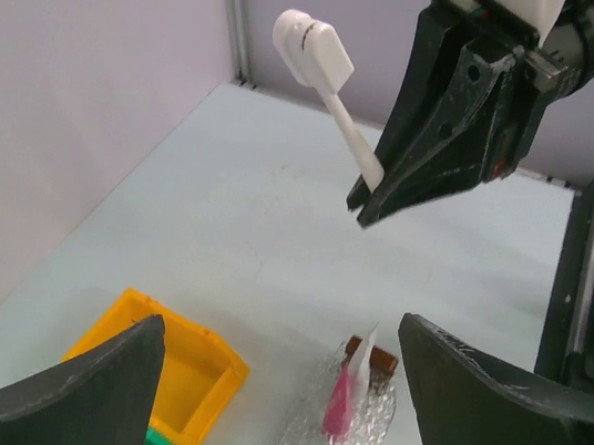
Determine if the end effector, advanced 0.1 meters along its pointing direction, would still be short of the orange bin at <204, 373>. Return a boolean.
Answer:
true
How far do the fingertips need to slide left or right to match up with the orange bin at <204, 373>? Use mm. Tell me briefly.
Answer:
Taken left-right from the claw, the orange bin at <204, 373> is located 101 millimeters left.
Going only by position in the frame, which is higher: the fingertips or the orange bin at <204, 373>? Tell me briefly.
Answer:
In the frame, the fingertips appear higher than the orange bin at <204, 373>.
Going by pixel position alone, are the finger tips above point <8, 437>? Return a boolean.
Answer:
True.
